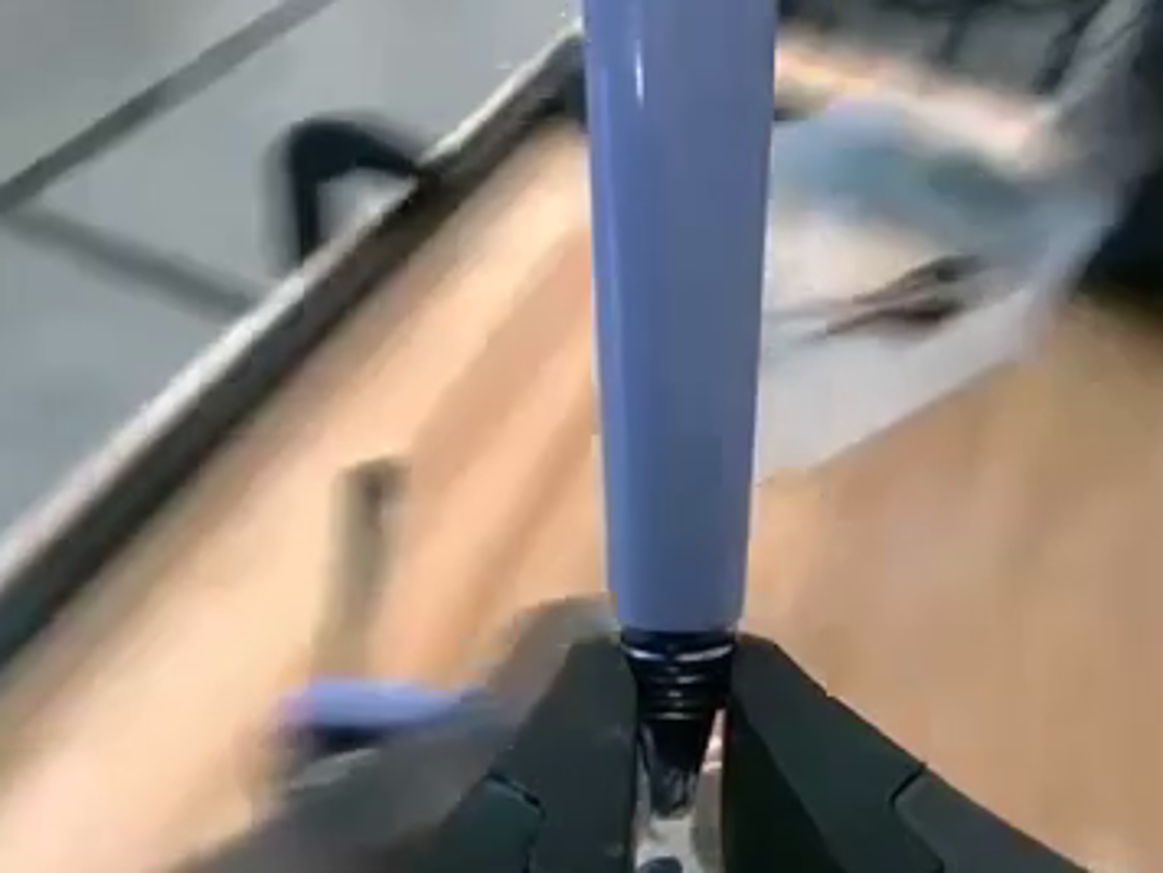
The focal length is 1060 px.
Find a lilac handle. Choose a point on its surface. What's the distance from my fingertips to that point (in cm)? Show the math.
Where the fingertips would meet: at (669, 694), depth: about 11.0 cm
Lilac handle: at (681, 240), depth: about 8.8 cm
Forward = object depth - fingertip depth = 8.8 - 11.0 = -2.2 cm
Right of the fingertips: about -0.1 cm
Down from the fingertips: about -4.1 cm
Straight-line distance = sqrt(forward^2 + right^2 + down^2) = sqrt((-2.2)^2 + (-0.1)^2 + (-4.1)^2) = 4.7 cm
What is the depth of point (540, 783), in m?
0.073
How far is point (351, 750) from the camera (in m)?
0.367
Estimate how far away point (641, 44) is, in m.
0.084
